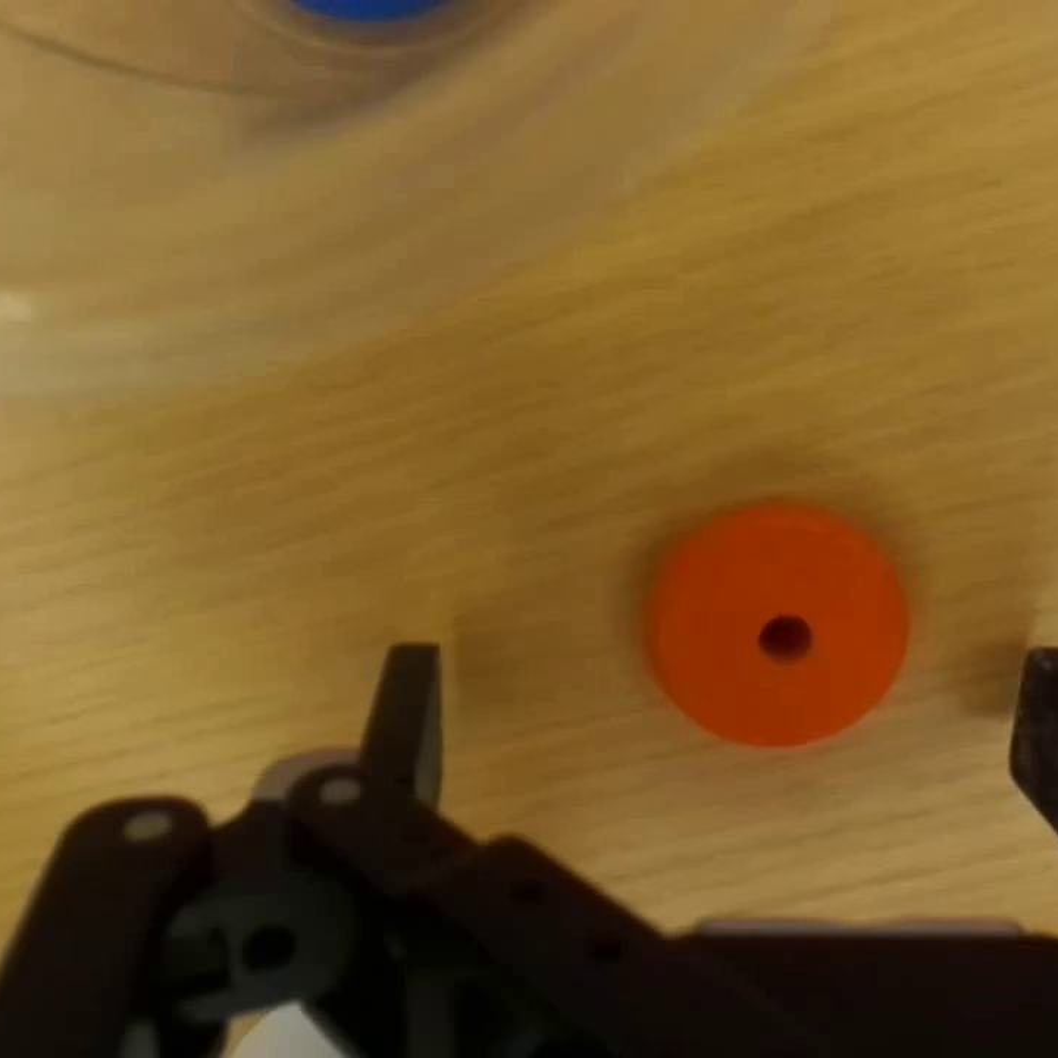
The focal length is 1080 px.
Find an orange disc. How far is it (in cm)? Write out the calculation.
Location: (776, 600)
Opposite edges: (653, 666), (899, 584)
Span in the image = sqrt((899 - 653)^2 + (666 - 584)^2) = 259 px
Physical span: about 3.7 cm
Depth = focal length * physical span / span in the image = 1080 * 3.7 / 259 = 15.4 cm
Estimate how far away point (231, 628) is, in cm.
17.1
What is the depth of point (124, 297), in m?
0.15
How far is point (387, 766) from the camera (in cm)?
12.5
